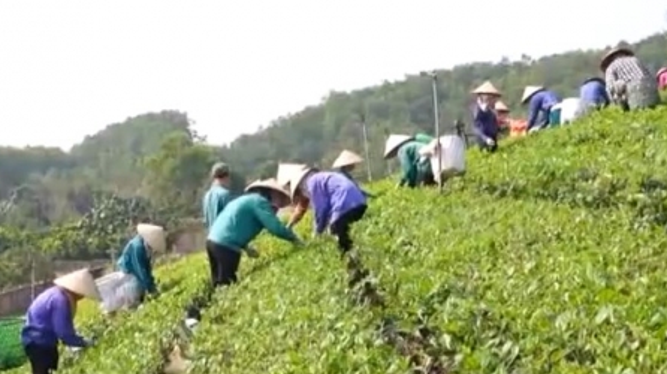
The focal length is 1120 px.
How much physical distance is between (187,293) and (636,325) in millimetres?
7442

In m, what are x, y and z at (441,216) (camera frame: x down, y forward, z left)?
(0.29, 11.42, -1.09)

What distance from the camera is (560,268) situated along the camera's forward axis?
7429mm

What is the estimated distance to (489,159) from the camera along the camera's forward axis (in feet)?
51.5

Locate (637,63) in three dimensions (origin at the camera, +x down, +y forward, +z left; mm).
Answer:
(-1748, 16176, -4284)

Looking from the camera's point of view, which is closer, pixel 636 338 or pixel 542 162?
pixel 636 338

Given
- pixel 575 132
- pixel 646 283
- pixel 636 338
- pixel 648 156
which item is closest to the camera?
pixel 636 338

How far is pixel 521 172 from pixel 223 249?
3748mm

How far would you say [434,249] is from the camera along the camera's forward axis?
374 inches

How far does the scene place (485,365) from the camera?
19.5ft

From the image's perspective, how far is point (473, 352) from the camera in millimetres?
6312

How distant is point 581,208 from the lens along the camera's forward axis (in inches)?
415

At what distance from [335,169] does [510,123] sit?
8044 mm

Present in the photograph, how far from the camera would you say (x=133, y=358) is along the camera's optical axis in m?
9.71

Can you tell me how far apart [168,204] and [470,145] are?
47.0 meters

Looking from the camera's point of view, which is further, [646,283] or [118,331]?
[118,331]

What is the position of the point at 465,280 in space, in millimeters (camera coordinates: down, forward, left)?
(645, 7842, -908)

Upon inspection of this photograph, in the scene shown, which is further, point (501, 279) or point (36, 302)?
point (36, 302)

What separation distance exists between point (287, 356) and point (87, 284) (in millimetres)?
5682

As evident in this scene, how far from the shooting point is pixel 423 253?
31.1 feet

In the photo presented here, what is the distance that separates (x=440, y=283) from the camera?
26.0ft

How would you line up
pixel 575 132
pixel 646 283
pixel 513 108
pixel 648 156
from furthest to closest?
1. pixel 513 108
2. pixel 575 132
3. pixel 648 156
4. pixel 646 283

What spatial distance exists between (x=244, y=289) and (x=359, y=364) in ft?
13.7
